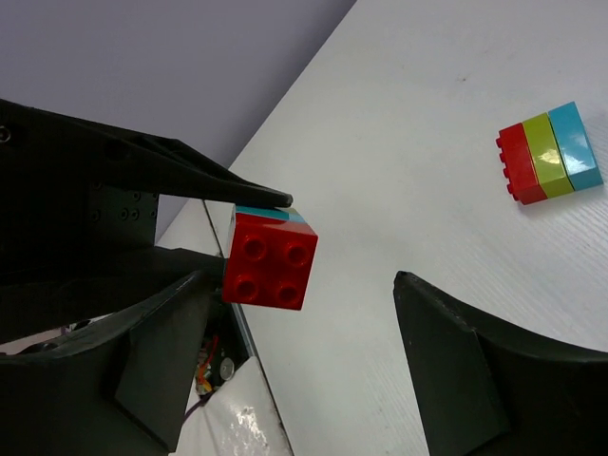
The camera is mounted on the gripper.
Q: Is the red lego at pixel 524,187 at a distance of less than 19 cm from the tips of the gripper fingers? Yes or no?
A: no
Q: Relative to the hand, does the three-brick block at pixel 547,157 fall on the left or right?
A: right
Q: What's the approach-axis offset to the three-brick block at pixel 547,157 from the fingertips? Report lengths in centimeters.
A: 15.7
